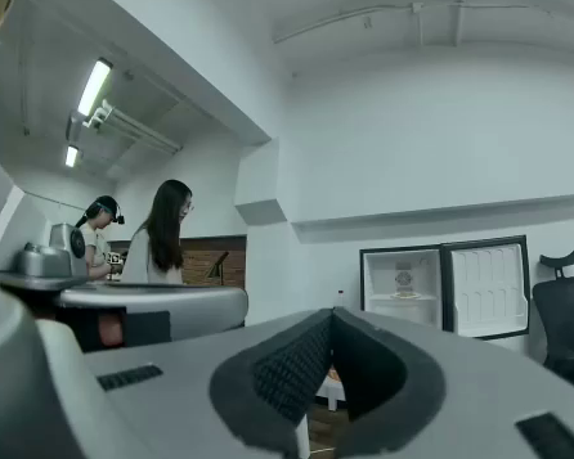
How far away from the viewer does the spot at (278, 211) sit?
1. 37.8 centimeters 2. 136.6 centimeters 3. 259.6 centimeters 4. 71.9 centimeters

2. 136.6 centimeters

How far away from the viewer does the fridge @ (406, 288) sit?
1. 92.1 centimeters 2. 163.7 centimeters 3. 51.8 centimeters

1. 92.1 centimeters

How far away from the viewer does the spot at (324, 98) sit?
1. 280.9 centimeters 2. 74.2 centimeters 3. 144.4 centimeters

3. 144.4 centimeters

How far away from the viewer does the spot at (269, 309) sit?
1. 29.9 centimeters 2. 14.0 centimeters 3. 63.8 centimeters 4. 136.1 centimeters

4. 136.1 centimeters

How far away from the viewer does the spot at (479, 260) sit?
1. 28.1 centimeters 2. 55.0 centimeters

2. 55.0 centimeters

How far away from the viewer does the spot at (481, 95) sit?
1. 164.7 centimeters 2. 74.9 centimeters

2. 74.9 centimeters

